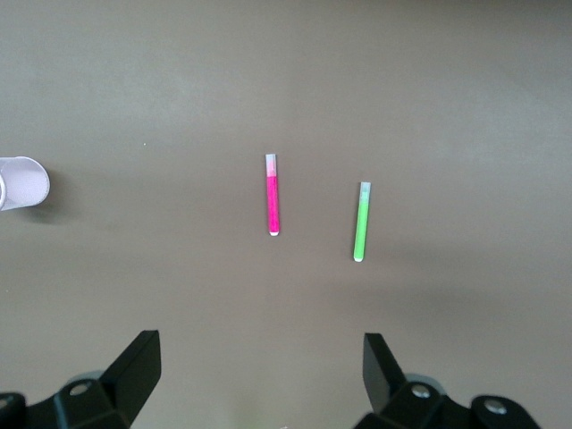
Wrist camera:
Prompt: If the magenta pen seen at (272,194) drifted to the right in the image and the green pen seen at (359,222) didn't move, would the two get closer horizontally?
A: no
B: yes
Response: B

Prompt: If the magenta pen seen at (272,194) is struck on the side facing toward the green pen seen at (359,222), which way does it get knocked from the camera's view, left or right?
A: right
B: left
Response: B

